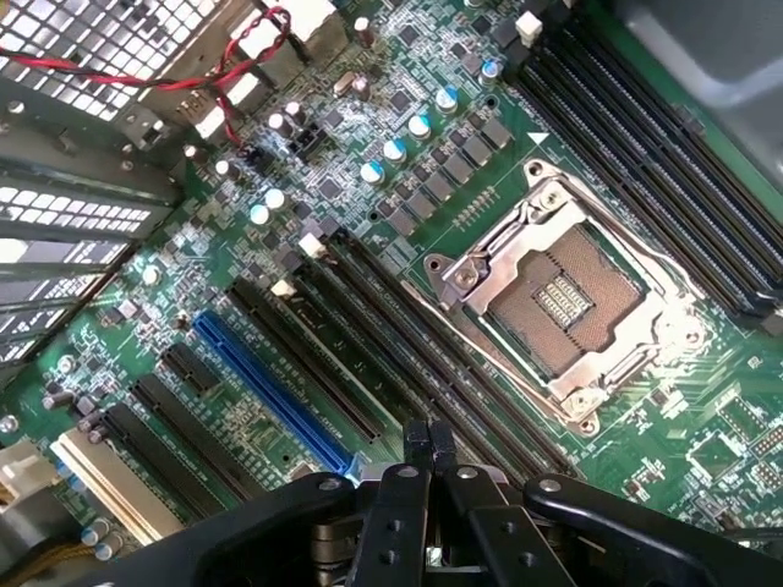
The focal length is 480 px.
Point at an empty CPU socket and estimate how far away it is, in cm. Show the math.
Location: (565, 310)
Edges: (492, 228), (641, 367)
Apparent span = sqrt((641 - 492)^2 + (367 - 228)^2) = 204 px
Actual span ≈ 8.3 cm
Distance = focal length * actual span / apparent span = 480 * 8.3 / 204 = 19.5 cm
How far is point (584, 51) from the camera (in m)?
0.188
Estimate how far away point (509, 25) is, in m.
0.185
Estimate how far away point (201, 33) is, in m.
0.166
